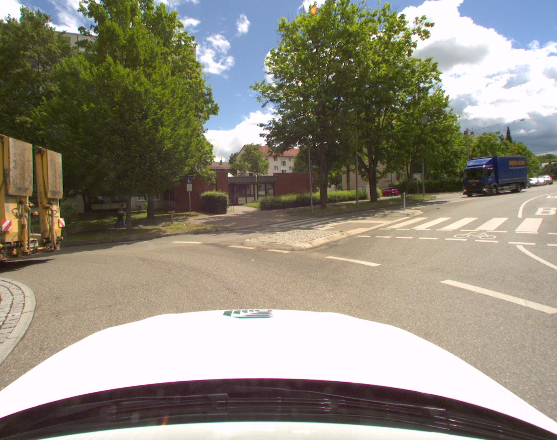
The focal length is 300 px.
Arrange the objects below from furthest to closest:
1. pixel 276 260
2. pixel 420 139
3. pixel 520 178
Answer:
pixel 520 178 > pixel 420 139 > pixel 276 260

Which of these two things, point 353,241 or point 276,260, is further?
point 353,241

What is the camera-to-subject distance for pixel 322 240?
10.3m

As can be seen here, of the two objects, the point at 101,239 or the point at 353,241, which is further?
the point at 101,239

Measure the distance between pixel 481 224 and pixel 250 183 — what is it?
2549 cm

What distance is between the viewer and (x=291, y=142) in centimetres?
2334

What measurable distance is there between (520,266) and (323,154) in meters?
17.9

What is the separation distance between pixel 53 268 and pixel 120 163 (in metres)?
6.65

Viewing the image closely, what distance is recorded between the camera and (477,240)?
29.7 ft

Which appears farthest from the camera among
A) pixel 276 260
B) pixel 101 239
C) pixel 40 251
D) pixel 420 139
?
pixel 420 139

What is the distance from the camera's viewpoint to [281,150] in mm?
22854

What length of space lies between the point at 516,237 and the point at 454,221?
4.30 m

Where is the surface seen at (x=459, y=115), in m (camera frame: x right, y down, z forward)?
(16.59, -9.67, 29.65)

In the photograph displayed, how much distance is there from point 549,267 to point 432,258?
179 centimetres

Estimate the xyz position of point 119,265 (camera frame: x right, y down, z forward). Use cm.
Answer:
(-416, 118, 757)

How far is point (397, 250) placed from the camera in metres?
8.16

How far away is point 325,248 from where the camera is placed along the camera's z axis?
9049 mm

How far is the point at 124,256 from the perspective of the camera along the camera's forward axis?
9030 millimetres

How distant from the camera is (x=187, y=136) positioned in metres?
15.9

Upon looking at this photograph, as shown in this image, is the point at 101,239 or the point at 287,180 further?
the point at 287,180

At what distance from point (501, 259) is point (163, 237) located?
12.5m

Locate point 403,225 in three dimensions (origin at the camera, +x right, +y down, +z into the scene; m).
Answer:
(5.00, 0.19, 13.11)

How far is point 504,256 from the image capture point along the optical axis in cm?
712
